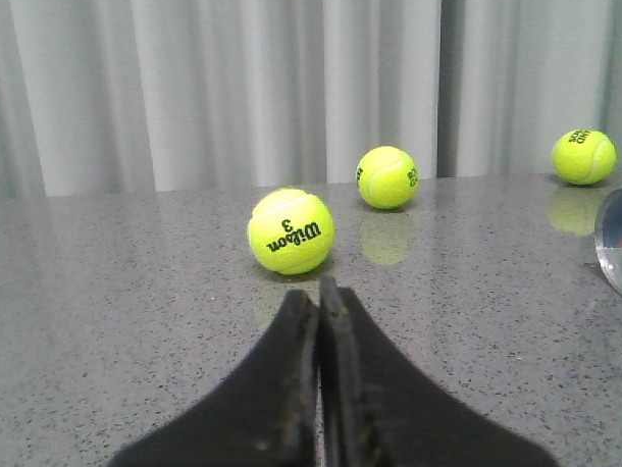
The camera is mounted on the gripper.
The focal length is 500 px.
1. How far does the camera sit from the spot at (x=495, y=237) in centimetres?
45.3
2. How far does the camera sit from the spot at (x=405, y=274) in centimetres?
39.1
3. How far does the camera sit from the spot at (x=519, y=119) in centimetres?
68.2
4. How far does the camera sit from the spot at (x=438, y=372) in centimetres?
27.4
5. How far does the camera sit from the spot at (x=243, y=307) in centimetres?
35.4
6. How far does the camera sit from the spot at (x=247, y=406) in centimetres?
6.8
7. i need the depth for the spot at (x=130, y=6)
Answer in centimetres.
59.3
